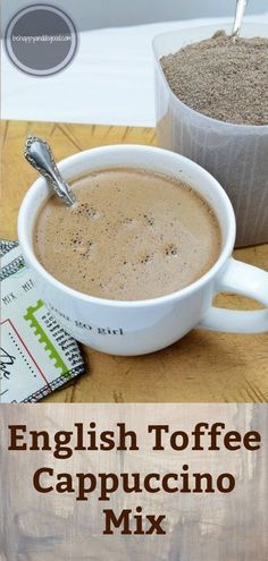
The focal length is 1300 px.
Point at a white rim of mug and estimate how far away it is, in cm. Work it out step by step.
Position in the image: (124, 303)
Edge pixels: (17, 226), (233, 239)
Span in the image = √((233 - 17)² + (239 - 226)²) = 216 px
Actual span ≈ 11.3 cm
Distance = focal length · actual span / span in the image = 1300 · 11.3 / 216 = 68.0 cm
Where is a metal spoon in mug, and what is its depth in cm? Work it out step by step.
Position in the image: (48, 168)
Edge pixels: (27, 137), (72, 204)
Span in the image = √((72 - 27)² + (204 - 137)²) = 81 px
Actual span ≈ 4.4 cm
Distance = focal length · actual span / span in the image = 1300 · 4.4 / 81 = 70.6 cm
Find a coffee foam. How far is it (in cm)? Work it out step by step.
Position in the image: (128, 235)
Edge pixels: (35, 237), (219, 232)
Span in the image = √((219 - 35)² + (237 - 232)²) = 184 px
Actual span ≈ 9.9 cm
Distance = focal length · actual span / span in the image = 1300 · 9.9 / 184 = 69.9 cm
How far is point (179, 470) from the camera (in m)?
0.726
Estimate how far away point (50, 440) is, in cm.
72.6
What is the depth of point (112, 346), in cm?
70.7
